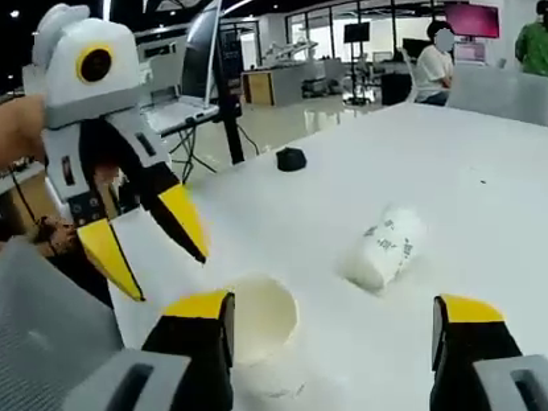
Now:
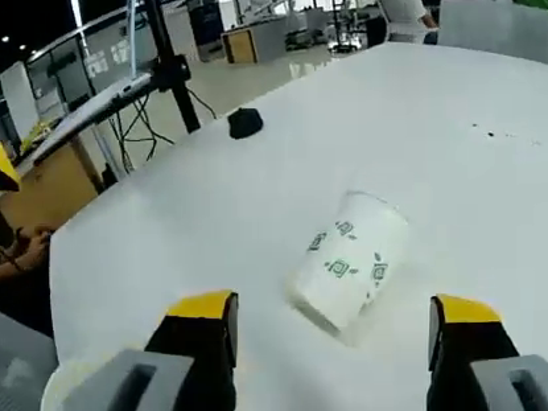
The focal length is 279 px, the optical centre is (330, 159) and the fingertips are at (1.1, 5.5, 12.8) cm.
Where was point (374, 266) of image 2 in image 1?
[404, 246]
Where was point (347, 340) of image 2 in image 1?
[384, 295]
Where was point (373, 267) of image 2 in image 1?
[405, 246]
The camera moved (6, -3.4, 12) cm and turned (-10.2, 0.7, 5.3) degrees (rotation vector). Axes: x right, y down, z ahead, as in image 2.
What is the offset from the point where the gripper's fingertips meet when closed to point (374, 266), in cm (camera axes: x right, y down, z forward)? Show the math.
In image 1: (404, 246)
Lens distortion: small
Corrected for the turn = (404, 246) rotated by (10.2, -0.7, -5.3) degrees = (403, 187)
Parallax in y = 187 - 266 = -79 px
Pixels from centre = 187 - 159 = 28 px
Depth = (focal length * move down - pixels from centre * move ahead) / parallax = (279 * (-3.4) - 28 * 12) / (-79) = (-948.6 - 336) / (-79) = -1284.6 / (-79) = 16.3 cm
Right of the camera: about 2.7 cm
Down from the camera: about 6.6 cm
From the fingertips = (right, down, depth) - fingertips = (2.7, 6.6, 16.3) - (1.1, 5.5, 12.8) = (1.6, 1.1, 3.5) cm
Between the fingers? no
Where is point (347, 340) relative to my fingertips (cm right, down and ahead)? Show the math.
In image 1: (384, 295)
Lens distortion: too large to triangulate
Depth: about 16.8 cm
Right of the camera: about 1.2 cm
Down from the camera: about 12.9 cm
From the fingertips = (right, down, depth) - fingertips = (1.2, 12.9, 16.8) - (1.1, 5.5, 12.8) = (0.1, 7.4, 4.0) cm
Between the fingers? no
